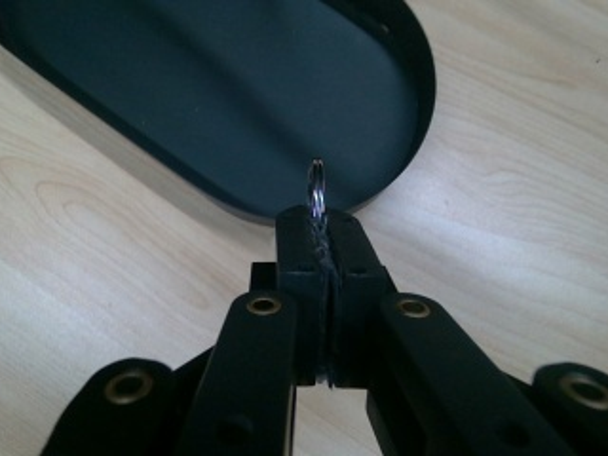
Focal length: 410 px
The depth of the oval black tray at (x=424, y=90) is 9.5 inches.
From the point at (x=56, y=284) to the oval black tray at (x=424, y=90) it is 9.4 inches.
Going straight from the point at (x=209, y=238) to the point at (x=529, y=278) covers 7.1 inches.
In this image, the depth of the point at (x=209, y=238) is roughly 9.3 inches.
From where the picture was taken, the point at (x=567, y=95) is about 10.1 inches away.
Measured from the camera, the point at (x=529, y=278) is 9.4 inches away.
From the lens, the point at (x=14, y=337) is about 8.8 inches away.
The estimated depth of the point at (x=21, y=320) from the camera is 8.8 inches.
